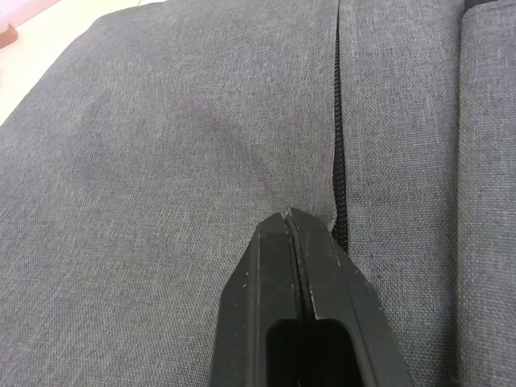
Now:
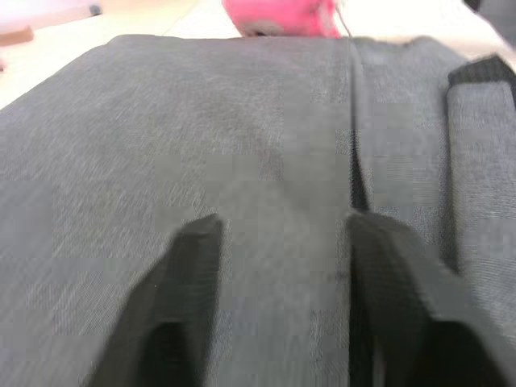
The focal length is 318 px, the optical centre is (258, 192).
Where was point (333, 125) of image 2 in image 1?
[320, 95]
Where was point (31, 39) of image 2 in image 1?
[16, 38]
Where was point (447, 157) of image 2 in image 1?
[458, 116]
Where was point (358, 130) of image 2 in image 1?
[349, 97]
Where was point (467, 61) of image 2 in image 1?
out of view
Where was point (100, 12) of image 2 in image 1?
out of view
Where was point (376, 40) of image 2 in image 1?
out of view
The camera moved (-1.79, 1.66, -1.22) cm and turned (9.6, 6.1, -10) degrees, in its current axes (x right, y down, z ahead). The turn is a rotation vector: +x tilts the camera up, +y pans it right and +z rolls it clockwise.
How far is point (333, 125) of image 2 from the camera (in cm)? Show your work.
Match in image 1: (320, 95)
Lens distortion: small
With the camera's turn undone = (320, 95) rotated by (-9.6, -6.1, 10) degrees = (295, 160)
Parallax in x = 295 - 333 = -38 px
Pixels from centre = 295 - 258 = 37 px
Depth = (focal length * move right - pixels from centre * move ahead) / parallax = (318 * (-1.79) - 37 * (-1.22)) / (-38) = (-569.22 - (-45.14)) / (-38) = -524.08 / (-38) = 13.8 cm
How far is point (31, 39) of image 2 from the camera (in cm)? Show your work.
Match in image 1: (16, 38)
Lens distortion: small
With the camera's turn undone = (16, 38) rotated by (-9.6, -6.1, 10) degrees = (7, 48)
Parallax in x = 7 - 31 = -24 px
Pixels from centre = 7 - 258 = -251 px
Depth = (focal length * move right - pixels from centre * move ahead) / parallax = (318 * (-1.79) - (-251) * (-1.22)) / (-24) = (-569.22 - 306.22) / (-24) = -875.44 / (-24) = 36.5 cm
